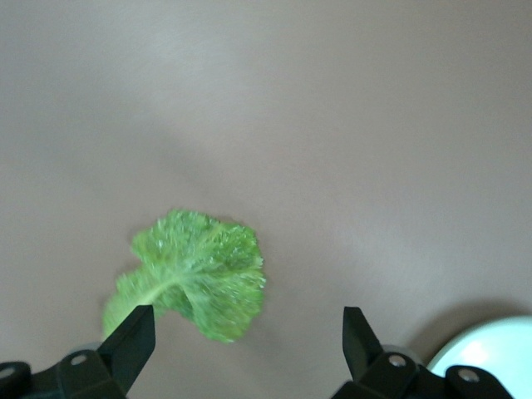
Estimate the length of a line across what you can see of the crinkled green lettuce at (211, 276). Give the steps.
Actual span ≈ 13.1 cm
Edges: (129, 272), (264, 279)
Span in the image = √((264 - 129)² + (279 - 272)²) = 135 px
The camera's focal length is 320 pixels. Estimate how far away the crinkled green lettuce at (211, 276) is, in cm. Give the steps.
Distance from the camera = focal length · actual span / span in the image = 320 · 13.1 / 135 = 31.1 cm
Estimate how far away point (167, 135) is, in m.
0.299
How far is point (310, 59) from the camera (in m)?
0.296
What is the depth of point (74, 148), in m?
0.296
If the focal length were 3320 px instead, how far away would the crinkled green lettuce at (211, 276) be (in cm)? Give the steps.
Distance from the camera = focal length · actual span / span in the image = 3320 · 13.1 / 135 = 322.2 cm
